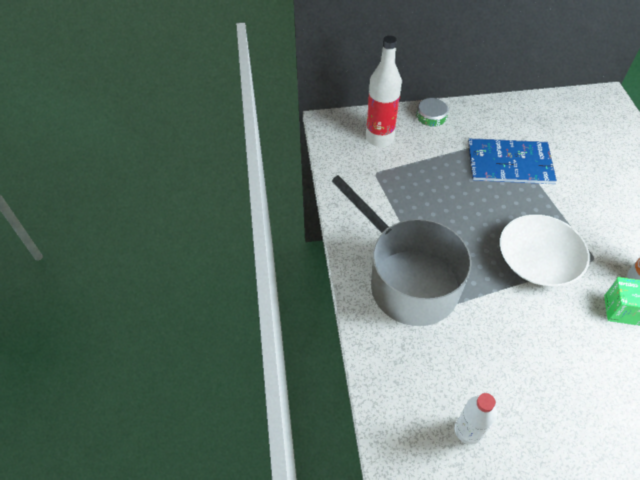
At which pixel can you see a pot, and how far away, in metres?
[414, 266], 1.307 metres

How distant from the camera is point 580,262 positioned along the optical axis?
1278 mm

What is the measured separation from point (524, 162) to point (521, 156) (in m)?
0.022

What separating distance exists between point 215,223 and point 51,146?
2.746 feet

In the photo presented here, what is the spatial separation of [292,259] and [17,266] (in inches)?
38.55

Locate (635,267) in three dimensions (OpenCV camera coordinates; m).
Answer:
(0.683, 0.060, 1.257)

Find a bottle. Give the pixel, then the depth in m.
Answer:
[383, 97], 1.405 m

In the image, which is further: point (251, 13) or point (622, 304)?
point (251, 13)

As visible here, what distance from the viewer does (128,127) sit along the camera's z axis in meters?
2.489

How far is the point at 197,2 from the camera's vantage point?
3.049 m

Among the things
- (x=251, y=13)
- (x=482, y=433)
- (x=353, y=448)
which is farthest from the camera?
(x=251, y=13)

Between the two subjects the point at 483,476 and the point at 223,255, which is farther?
the point at 223,255

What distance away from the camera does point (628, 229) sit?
53.93 inches

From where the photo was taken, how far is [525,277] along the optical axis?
1.236 meters

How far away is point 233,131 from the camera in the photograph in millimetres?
2470

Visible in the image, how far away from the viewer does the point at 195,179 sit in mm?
2309

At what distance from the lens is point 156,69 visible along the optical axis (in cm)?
272.1

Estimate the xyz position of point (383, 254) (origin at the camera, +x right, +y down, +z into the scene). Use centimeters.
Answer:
(14.1, 3.2, 129.4)

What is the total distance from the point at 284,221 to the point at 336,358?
58.6 cm
